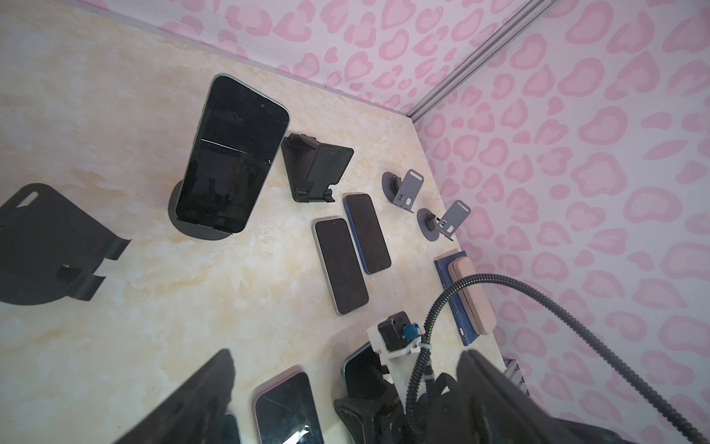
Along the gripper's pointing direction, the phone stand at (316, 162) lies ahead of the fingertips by 0.304 metres.
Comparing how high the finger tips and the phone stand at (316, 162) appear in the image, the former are lower.
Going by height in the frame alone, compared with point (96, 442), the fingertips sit higher.
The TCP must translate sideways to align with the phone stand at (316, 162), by 0.038 metres to the left.
